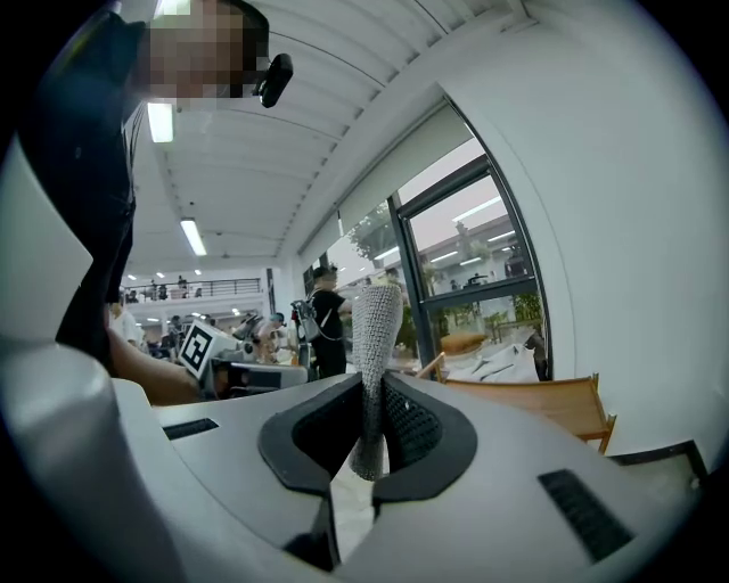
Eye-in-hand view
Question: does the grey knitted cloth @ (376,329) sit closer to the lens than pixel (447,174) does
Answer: yes

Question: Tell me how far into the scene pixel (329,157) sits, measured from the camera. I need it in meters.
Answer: Looks like 1.740 meters.

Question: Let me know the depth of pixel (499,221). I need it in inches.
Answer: It's roughly 35.4 inches from the lens.

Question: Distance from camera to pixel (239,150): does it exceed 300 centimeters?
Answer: no

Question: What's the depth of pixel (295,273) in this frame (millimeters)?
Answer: 3466 millimeters or so.

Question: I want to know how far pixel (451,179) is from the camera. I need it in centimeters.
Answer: Roughly 106.3 centimeters.

